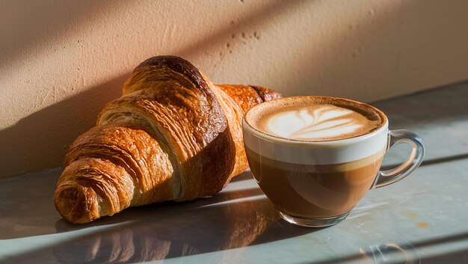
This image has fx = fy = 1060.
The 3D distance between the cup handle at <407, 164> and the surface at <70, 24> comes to 9.8 in.
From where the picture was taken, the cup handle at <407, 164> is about 26.6 in away.
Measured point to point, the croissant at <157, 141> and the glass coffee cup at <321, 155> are 4.6 in apart.
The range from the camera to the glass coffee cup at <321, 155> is 24.7 in.
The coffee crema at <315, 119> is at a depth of 26.4 in.
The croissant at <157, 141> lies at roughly 26.9 in from the camera.
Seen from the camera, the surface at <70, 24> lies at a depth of 28.8 in.
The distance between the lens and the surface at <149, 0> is 29.8 in.
